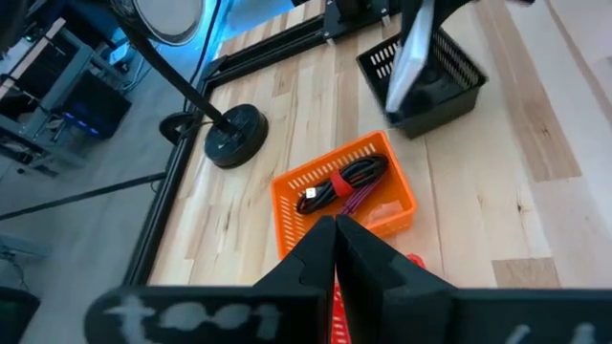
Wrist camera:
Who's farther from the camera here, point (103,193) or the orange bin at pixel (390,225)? Point (103,193).
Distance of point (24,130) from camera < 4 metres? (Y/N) Y.
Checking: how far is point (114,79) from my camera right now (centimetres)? 346.2 centimetres.
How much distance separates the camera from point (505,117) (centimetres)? 36.3 centimetres.
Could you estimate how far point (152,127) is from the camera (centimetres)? 295.1 centimetres.
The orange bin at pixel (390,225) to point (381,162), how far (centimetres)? 8.2 centimetres.
